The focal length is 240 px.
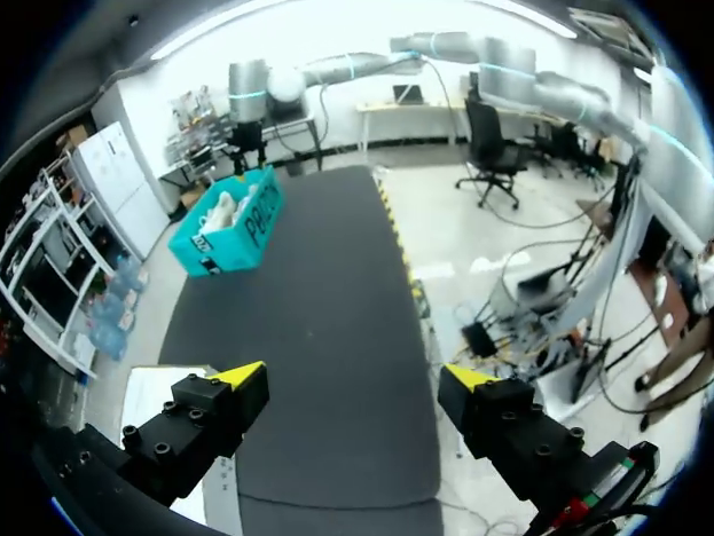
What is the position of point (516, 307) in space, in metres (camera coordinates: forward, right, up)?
(0.929, 0.732, -0.177)

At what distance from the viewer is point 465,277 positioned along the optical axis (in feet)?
4.831

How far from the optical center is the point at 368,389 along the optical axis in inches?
16.02

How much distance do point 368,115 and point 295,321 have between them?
101.84 inches

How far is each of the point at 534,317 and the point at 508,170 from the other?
1.398 meters

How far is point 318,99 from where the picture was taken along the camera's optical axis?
2534 mm

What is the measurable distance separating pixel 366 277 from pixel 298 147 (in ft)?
10.120

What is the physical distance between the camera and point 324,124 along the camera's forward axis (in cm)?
280.2

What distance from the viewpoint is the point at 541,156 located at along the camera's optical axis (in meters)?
2.440

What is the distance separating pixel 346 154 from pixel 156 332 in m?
3.152

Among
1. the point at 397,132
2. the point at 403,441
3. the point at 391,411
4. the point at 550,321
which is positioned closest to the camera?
the point at 403,441

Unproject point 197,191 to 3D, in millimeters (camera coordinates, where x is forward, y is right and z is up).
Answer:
(2702, -2192, 1069)

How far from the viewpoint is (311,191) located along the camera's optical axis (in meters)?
0.947

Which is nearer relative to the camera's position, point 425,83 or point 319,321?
point 319,321

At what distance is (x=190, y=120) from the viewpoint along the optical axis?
7.883 ft

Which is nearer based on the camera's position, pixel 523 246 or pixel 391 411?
pixel 391 411

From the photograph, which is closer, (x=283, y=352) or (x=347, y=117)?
(x=283, y=352)

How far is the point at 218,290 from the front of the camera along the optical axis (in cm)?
63.3

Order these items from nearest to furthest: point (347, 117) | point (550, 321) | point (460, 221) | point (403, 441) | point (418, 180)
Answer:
point (403, 441)
point (550, 321)
point (460, 221)
point (418, 180)
point (347, 117)

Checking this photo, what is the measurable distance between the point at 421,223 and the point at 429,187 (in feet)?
2.092

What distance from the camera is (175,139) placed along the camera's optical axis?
2468 mm

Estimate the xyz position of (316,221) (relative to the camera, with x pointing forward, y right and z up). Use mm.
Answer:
(789, -133, 155)

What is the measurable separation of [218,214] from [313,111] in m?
2.653
